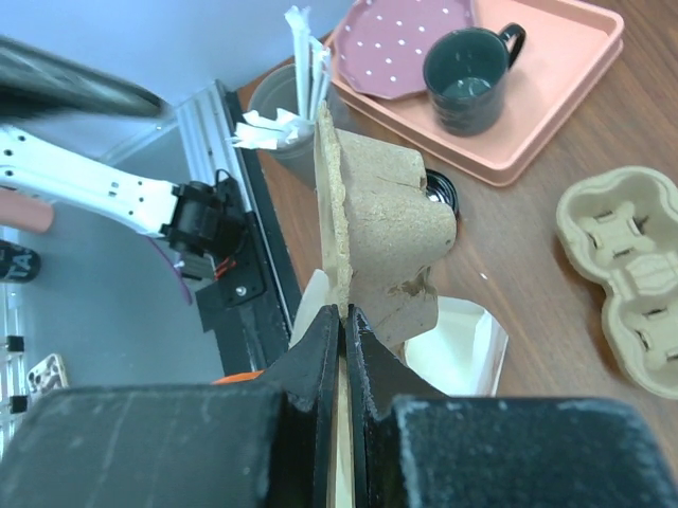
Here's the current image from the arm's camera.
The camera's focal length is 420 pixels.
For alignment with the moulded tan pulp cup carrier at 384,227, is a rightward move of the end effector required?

yes

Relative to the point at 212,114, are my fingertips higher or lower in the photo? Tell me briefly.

In the photo, the fingertips appear lower than the point at 212,114.

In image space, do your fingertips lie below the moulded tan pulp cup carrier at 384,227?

Yes.

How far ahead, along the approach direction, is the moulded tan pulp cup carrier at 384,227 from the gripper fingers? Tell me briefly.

Roughly 22 mm.

